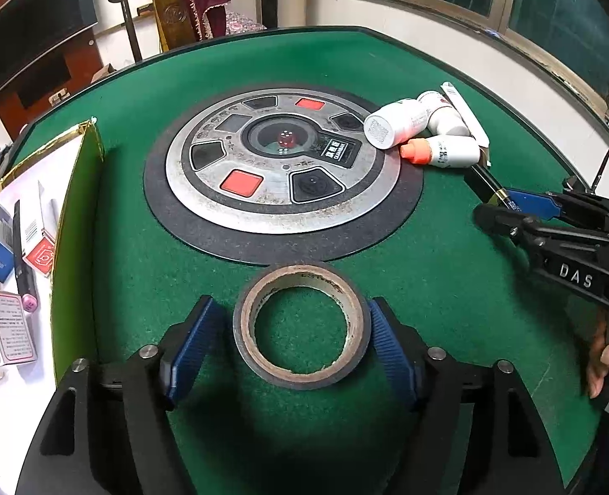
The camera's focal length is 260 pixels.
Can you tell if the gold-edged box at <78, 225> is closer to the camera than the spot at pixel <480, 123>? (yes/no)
yes

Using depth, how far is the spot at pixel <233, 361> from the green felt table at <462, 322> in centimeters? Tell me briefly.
I'd say 12.0 cm.

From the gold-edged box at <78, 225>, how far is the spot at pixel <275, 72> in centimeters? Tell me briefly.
About 28.2 cm, straight-line.

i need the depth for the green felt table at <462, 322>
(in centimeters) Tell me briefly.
Maybe 12.0 cm.

